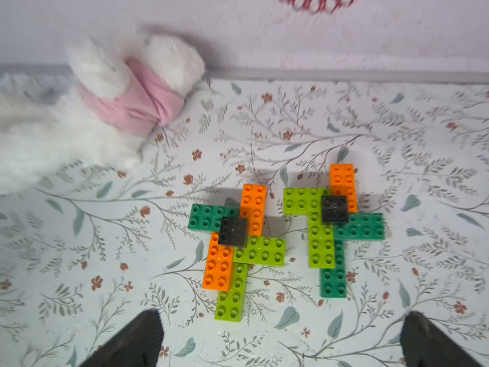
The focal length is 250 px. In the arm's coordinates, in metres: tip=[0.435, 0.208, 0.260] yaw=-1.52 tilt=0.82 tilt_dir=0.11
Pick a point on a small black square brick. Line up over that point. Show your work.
Small black square brick: pixel (233, 225)
Going straight down, the gripper lands at: (293, 296)
Offset right in the image ≈ -0.076 m
Offset up in the image ≈ 0.080 m
Image right, in the arm's axes = (cos(yaw), sin(yaw)) = (cos(-1.52), sin(-1.52)) = (0.051, -0.999)
Image up, in the arm's axes = (-sin(yaw), cos(yaw)) = (0.999, 0.051)
Move = offset right × image right + offset up × image up = -0.076 × (0.051, -0.999) + 0.080 × (0.999, 0.051) = (0.076, 0.080) m
New position = tip + move = (0.435, 0.208) + (0.076, 0.080) = (0.511, 0.288) m
Length of the move = √(0.076² + 0.080²) = 0.110 m
Lined up before the move (within 0.02 m)? 0.110 ≥ 0.02, so no
